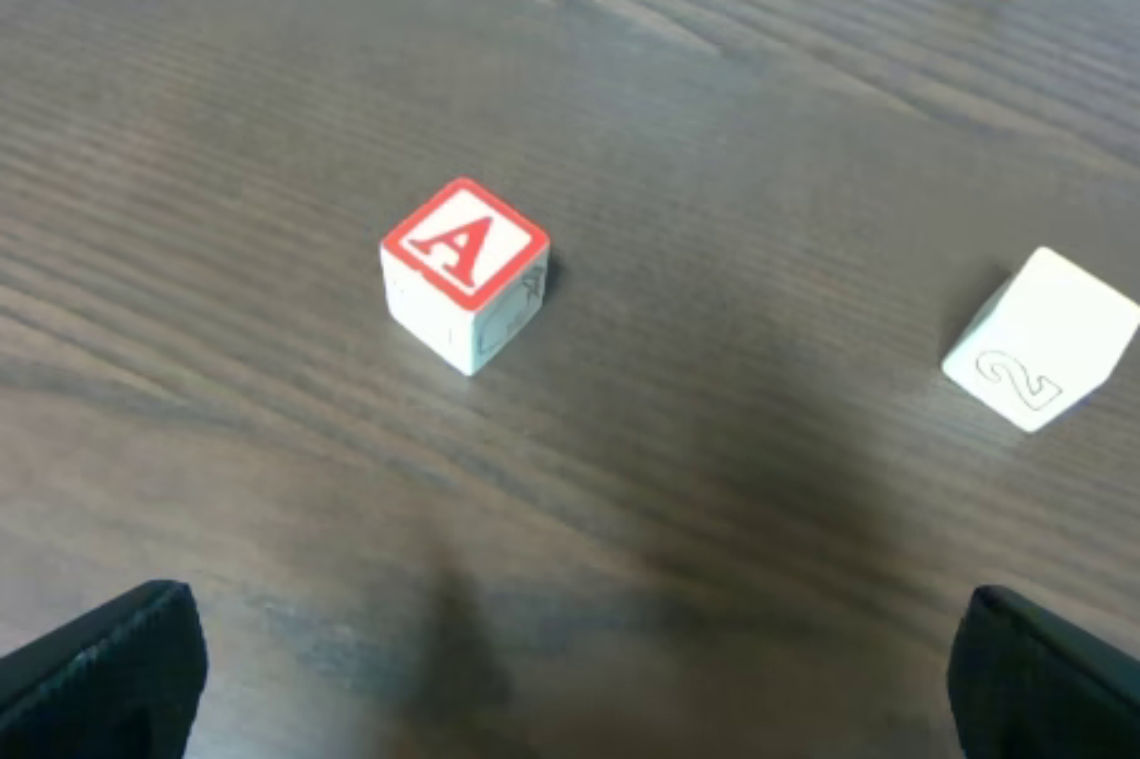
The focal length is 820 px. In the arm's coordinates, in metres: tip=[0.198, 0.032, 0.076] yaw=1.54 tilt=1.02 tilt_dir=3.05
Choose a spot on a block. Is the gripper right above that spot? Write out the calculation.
Block: pixel (1050, 334)
Where the gripper would land: (516, 723)
Offset right in the picture ≈ 0.126 m
Offset up in the picture ≈ 0.087 m
Picture right, in the arm's axes = (cos(yaw), sin(yaw)) = (cos(1.54), sin(1.54)) = (0.031, 1.000)
Picture up, in the arm's axes = (-sin(yaw), cos(yaw)) = (-1.000, 0.031)
Move = offset right · picture right + offset up · picture up = 0.126 · (0.031, 1.000) + 0.087 · (-1.000, 0.031) = (-0.083, 0.129) m
Goal = tip + move = (0.198, 0.032) + (-0.083, 0.129) = (0.115, 0.161) m
Distance to move = √((-0.083)² + 0.129²) = 0.153 m
Lined up (within 0.02 m)? 0.153 ≥ 0.02, so no
